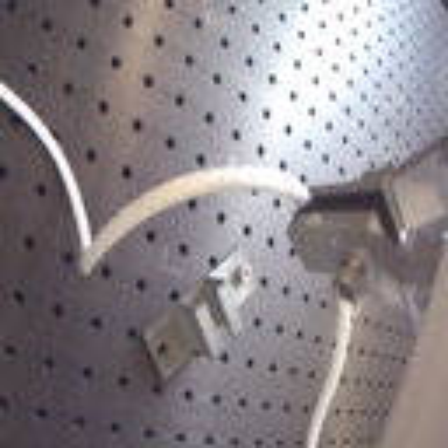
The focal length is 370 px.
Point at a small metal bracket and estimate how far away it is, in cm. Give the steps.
Pixel: (190, 327)
Endpoints: (157, 365), (251, 277)
Span in the image = sqrt((251 - 157)^2 + (365 - 277)^2) = 129 px
Physical span ≈ 8.2 cm
Distance = focal length * physical span / span in the image = 370 * 8.2 / 129 = 23.5 cm
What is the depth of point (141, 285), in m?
0.245
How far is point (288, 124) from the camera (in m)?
0.302
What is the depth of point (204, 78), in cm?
25.5
